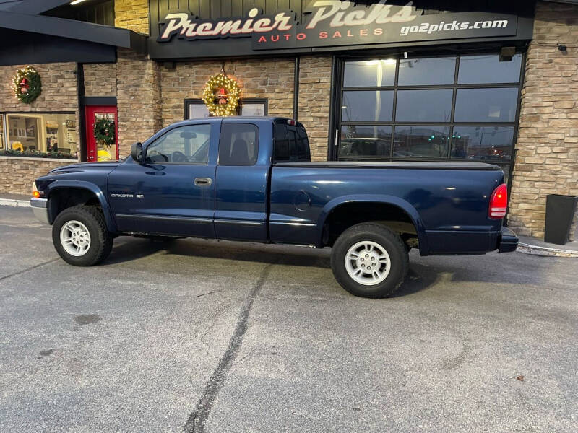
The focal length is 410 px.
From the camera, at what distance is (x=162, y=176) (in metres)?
5.09

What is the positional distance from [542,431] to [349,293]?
2.46m

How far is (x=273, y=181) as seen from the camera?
4.69 m

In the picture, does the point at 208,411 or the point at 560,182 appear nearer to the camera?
the point at 208,411

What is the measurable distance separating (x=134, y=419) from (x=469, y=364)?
2404 mm

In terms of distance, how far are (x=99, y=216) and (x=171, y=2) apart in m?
6.96

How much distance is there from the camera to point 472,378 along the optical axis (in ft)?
9.73

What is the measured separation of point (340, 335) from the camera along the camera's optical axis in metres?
3.62

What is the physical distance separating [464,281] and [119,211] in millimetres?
4524

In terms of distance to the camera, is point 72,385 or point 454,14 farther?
point 454,14

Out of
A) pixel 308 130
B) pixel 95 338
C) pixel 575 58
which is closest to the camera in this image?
pixel 95 338

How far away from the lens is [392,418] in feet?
8.18

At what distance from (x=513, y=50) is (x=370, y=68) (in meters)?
2.85

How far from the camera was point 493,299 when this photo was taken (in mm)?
4637

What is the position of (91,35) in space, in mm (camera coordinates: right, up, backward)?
(-4813, 4408, -10086)

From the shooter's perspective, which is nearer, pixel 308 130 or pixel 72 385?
pixel 72 385

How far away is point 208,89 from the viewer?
10.1 metres

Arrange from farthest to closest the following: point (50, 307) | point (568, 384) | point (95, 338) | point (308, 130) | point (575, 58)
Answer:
point (308, 130) → point (575, 58) → point (50, 307) → point (95, 338) → point (568, 384)

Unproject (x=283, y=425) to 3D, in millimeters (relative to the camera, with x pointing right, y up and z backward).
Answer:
(-32, -1222, -2420)

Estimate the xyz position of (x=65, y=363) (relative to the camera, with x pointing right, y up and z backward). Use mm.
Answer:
(-1645, -1082, -3047)

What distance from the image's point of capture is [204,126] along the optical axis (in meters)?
5.15

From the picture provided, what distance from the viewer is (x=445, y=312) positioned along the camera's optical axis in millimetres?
4199

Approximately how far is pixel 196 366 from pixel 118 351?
2.25ft
